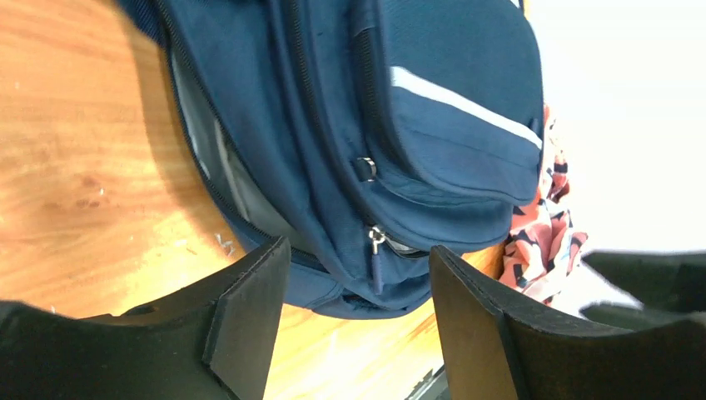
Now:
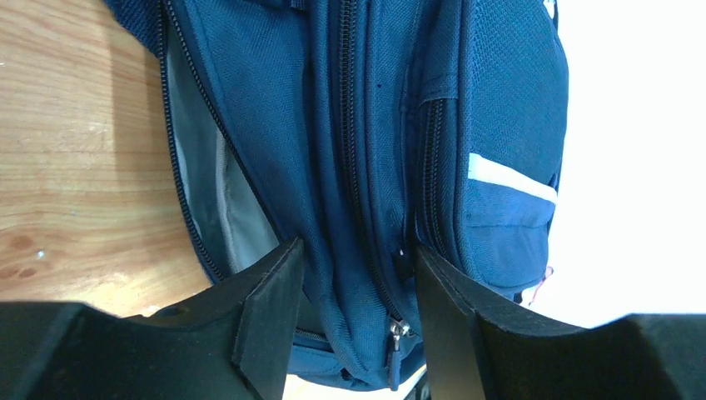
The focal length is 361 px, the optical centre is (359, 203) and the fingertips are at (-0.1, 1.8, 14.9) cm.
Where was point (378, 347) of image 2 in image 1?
[360, 254]
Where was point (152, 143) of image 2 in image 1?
[169, 116]
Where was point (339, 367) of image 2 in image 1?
[338, 287]
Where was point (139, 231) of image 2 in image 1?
[167, 180]
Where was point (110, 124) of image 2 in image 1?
[139, 102]
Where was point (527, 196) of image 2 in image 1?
[482, 121]
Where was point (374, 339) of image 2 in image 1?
[356, 249]
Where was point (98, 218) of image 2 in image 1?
[138, 168]
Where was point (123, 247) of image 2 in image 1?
[157, 191]
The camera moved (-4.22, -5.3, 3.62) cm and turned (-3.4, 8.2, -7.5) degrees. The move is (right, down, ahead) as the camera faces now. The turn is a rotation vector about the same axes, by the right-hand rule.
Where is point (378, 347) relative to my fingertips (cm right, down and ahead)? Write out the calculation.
Match in image 1: (360, 254)
Lens distortion: small
Without the rotation = (360, 254) rotated by (3.4, -8.2, 7.5) degrees = (303, 229)
Parallax in y = 229 − 347 = -118 px
Pixels from centre = 229 − 203 = 26 px
Depth = (focal length × move down − pixels from centre × move ahead) / parallax = (361 × (-5.3) − 26 × 3.62) / (-118) = (-1913.3 − 94.12) / (-118) = -2007.42 / (-118) = 17.0 cm
Right of the camera = (x − centre x) × depth / focal length = (378 − 359) × 17.0 / 361 = 0.9 cm
Down from the camera = (y − centre y) × depth / focal length = (347 − 203) × 17.0 / 361 = 6.8 cm
Offset = (right, down, depth) − fingertips = (0.9, 6.8, 17.0) − (-0.1, 1.8, 14.9) = (1.0, 5.0, 2.1) cm
Between the fingers? no
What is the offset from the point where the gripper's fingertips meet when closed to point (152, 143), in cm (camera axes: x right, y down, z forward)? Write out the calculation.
Match in image 1: (169, 116)
Lens distortion: small
Without the rotation = (169, 116) rotated by (3.4, -8.2, 7.5) degrees = (109, 53)
Parallax in y = 53 − 143 = -90 px
Pixels from centre = 53 − 203 = -150 px
Depth = (focal length × move down − pixels from centre × move ahead) / parallax = (361 × (-5.3) − (-150) × 3.62) / (-90) = (-1913.3 − (-543)) / (-90) = -1370.3 / (-90) = 15.2 cm
Right of the camera = (x − centre x) × depth / focal length = (152 − 359) × 15.2 / 361 = -8.7 cm
Down from the camera = (y − centre y) × depth / focal length = (143 − 203) × 15.2 / 361 = -2.5 cm
Offset = (right, down, depth) − fingertips = (-8.7, -2.5, 15.2) − (-0.1, 1.8, 14.9) = (-8.6, -4.3, 0.3) cm
Between the fingers? no
